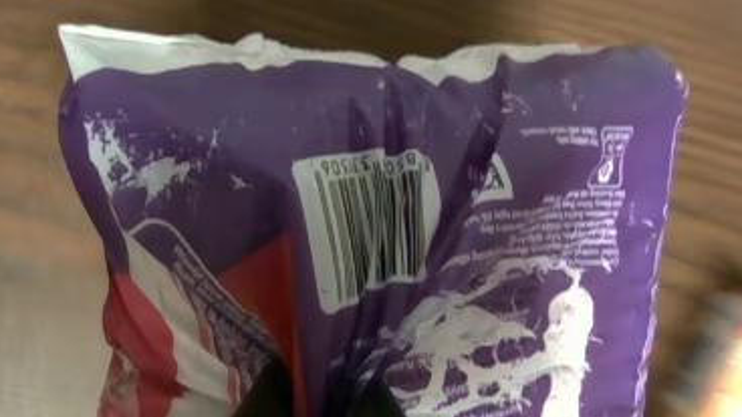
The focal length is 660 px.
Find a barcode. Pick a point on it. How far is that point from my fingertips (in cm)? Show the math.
Where the fingertips would meet: pixel (304, 399), depth: about 9.5 cm
Barcode: pixel (372, 194), depth: about 9.4 cm
Ahead = object depth - fingertip depth = 9.4 - 9.5 = -0.1 cm
Right of the fingertips: about 1.0 cm
Down from the fingertips: about -3.0 cm
Distance = sqrt(ahead^2 + right^2 + down^2) = sqrt((-0.1)^2 + 1.0^2 + (-3.0)^2) = 3.2 cm
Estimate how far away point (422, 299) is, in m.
0.09
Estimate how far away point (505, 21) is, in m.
0.23
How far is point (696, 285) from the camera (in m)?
0.24
